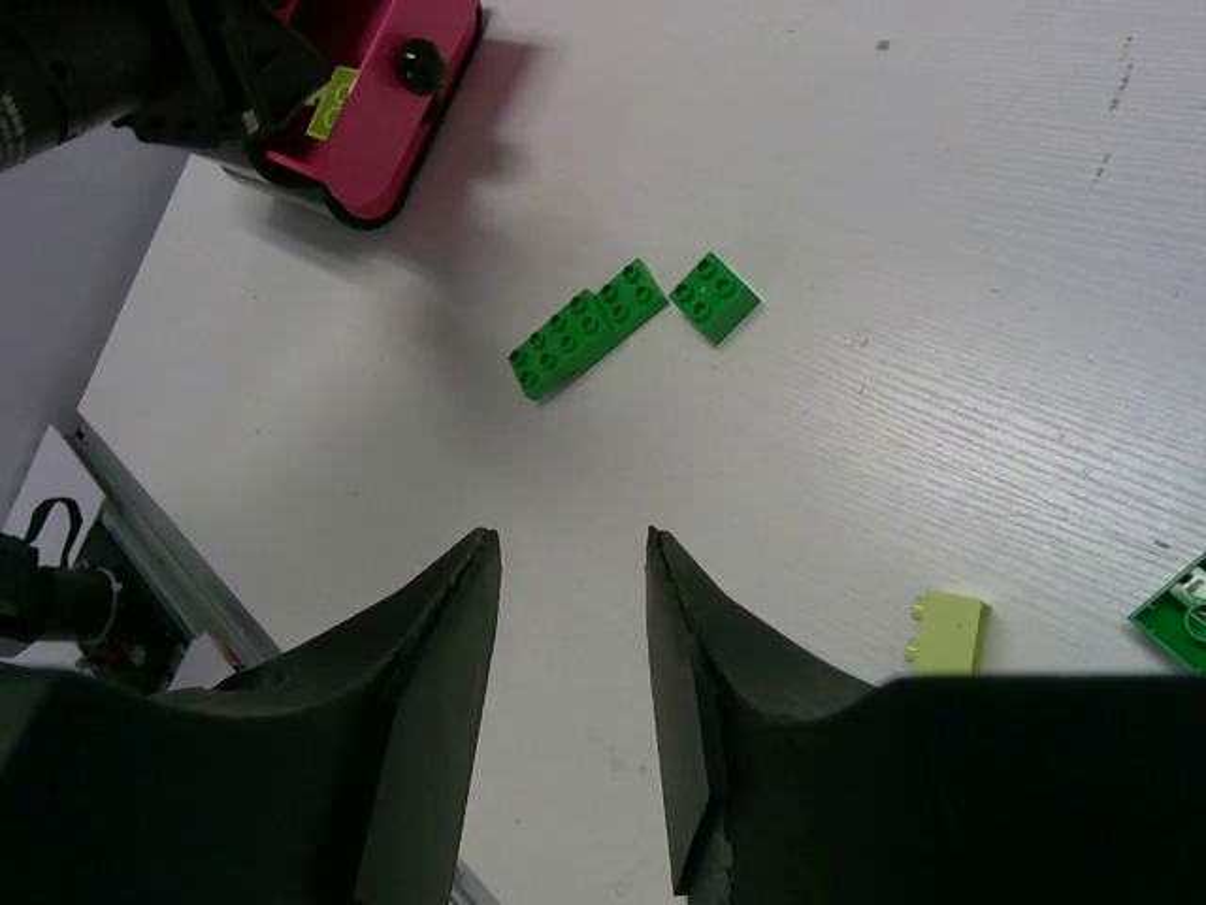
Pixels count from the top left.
Coming at the small green brick at pixel (713, 296) from the side opposite the yellow-green lego at pixel (948, 641): is that the right or left in the camera image?
Left.
Where would you grab the yellow-green lego at pixel (948, 641), its left or right side, to pull it in toward the middle of the image?
Left.
